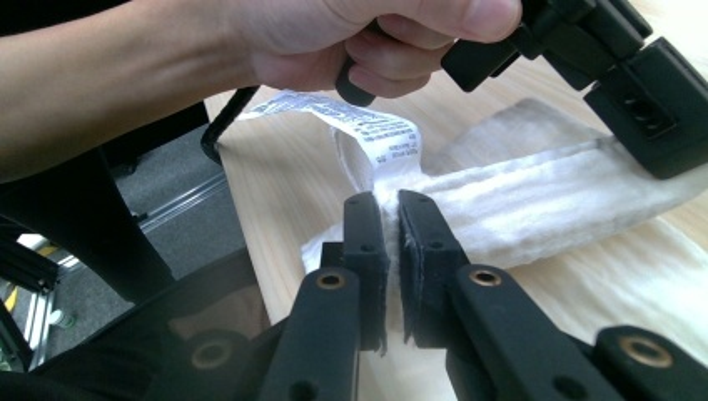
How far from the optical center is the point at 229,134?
0.307m

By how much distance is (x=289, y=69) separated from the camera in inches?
7.00

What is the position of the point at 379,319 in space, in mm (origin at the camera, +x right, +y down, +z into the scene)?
(6, 26, 78)

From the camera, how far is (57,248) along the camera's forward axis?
139.2cm

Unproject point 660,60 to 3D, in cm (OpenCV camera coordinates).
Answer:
(9.4, -4.3, 11.1)

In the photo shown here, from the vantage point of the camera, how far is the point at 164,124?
136.6cm

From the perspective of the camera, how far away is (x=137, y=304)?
425 millimetres

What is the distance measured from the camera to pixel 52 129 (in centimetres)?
20.2

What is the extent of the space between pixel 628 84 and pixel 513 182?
47 mm

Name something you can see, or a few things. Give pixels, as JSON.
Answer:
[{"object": "label", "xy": [368, 126]}]

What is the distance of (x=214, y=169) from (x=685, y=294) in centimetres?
144.3

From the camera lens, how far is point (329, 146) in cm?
26.0

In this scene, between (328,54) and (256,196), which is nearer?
(328,54)

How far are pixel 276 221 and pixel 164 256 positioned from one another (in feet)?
3.708

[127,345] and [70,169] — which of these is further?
[70,169]

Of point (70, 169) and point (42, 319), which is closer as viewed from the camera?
point (70, 169)

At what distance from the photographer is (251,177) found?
263mm

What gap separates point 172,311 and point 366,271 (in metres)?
0.400
